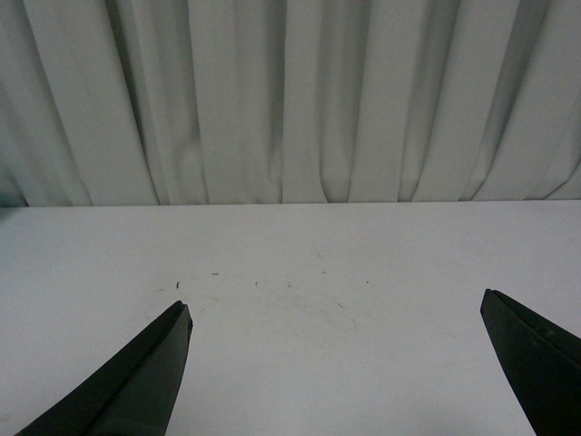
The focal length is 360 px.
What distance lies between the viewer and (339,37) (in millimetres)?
512

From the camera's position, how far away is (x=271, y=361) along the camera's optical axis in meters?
0.398

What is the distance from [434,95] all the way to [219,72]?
32.5 cm

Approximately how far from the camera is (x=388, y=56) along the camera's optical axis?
511mm

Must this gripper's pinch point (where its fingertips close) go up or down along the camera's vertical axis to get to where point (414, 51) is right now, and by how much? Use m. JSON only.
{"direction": "up", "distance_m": 0.261}

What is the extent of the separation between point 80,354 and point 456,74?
625 millimetres

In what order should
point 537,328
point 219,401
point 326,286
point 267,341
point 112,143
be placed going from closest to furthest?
1. point 537,328
2. point 219,401
3. point 267,341
4. point 326,286
5. point 112,143

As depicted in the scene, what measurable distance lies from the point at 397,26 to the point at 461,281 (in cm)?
36.6

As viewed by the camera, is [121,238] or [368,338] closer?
[368,338]

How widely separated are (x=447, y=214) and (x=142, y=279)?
20.70 inches

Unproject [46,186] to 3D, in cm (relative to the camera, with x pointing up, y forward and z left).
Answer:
(6.3, 63.5, 43.2)

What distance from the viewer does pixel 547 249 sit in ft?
1.865

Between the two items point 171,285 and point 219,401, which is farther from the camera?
point 171,285

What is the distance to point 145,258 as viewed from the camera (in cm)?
55.5

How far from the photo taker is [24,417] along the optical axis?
0.346 m

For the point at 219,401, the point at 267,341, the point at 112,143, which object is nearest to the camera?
the point at 219,401

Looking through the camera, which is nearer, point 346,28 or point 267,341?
point 267,341

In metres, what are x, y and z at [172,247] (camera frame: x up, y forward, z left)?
(-0.040, 0.575, 0.189)

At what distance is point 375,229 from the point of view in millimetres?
619

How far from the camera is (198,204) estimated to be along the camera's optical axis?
665 mm

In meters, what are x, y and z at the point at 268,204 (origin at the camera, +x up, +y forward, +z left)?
(0.033, 0.676, 0.042)

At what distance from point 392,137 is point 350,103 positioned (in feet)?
0.282

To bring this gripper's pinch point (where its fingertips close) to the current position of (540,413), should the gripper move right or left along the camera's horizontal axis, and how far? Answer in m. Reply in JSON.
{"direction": "right", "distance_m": 0.048}

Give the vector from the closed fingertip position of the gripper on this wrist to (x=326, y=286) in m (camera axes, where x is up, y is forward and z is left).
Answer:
(-0.067, 0.405, -0.042)

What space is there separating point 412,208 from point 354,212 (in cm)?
11.2

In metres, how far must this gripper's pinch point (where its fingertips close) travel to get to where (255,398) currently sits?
0.305

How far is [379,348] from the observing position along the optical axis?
41.2 cm
